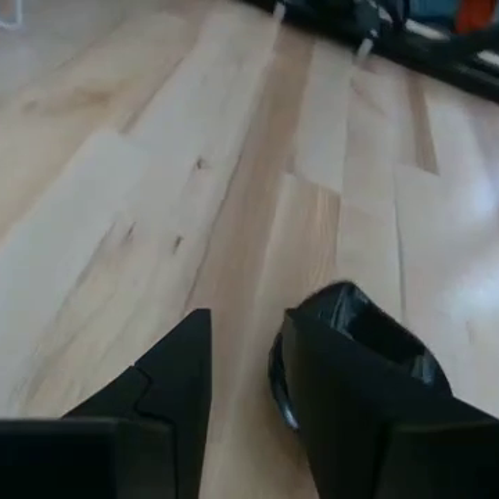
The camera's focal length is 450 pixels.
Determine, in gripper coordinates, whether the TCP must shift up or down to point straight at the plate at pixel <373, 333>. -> Down.
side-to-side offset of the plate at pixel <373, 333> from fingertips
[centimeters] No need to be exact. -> 7 centimetres to the right.
